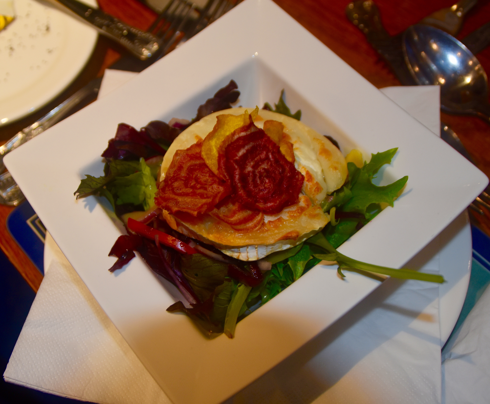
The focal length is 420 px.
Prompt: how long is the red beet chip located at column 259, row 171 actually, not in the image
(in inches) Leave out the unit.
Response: 2

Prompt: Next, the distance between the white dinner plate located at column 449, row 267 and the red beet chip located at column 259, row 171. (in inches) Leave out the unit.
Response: 6

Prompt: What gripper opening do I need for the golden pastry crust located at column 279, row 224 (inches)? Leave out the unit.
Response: 4

